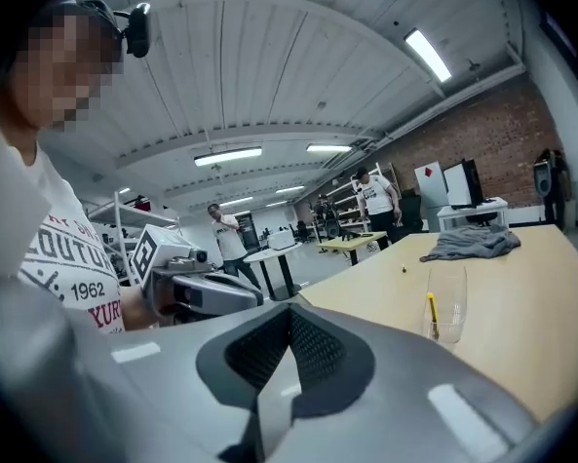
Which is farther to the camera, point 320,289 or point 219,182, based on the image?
point 219,182

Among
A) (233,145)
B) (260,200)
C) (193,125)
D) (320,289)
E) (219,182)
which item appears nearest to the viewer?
(320,289)

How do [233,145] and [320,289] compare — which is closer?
[320,289]

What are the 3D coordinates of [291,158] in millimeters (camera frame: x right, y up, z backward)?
(76, 2165, -4108)

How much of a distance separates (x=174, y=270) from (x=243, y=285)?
0.088 m

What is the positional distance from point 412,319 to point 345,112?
350.2 centimetres

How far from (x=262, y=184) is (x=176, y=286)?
17.351ft

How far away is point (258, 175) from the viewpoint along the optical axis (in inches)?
173.34

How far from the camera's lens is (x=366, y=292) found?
1.670 feet

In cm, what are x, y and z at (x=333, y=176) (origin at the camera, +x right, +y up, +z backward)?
(161.5, 198.9, -503.8)

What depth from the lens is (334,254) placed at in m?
3.976

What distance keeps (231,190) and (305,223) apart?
294.2 centimetres

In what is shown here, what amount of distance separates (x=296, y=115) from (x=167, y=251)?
309.4 cm

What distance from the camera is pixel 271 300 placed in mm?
2402

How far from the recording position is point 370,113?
2.474m

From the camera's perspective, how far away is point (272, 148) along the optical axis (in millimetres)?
3320

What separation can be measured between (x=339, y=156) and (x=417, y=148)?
224.8cm

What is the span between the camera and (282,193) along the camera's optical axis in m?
5.467

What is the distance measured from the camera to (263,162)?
393.6cm

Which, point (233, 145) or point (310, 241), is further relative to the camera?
point (310, 241)

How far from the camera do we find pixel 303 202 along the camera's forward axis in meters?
5.555

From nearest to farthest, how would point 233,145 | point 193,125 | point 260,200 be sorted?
point 193,125 → point 233,145 → point 260,200

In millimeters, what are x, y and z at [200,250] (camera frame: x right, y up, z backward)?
(-137, -30, -208)
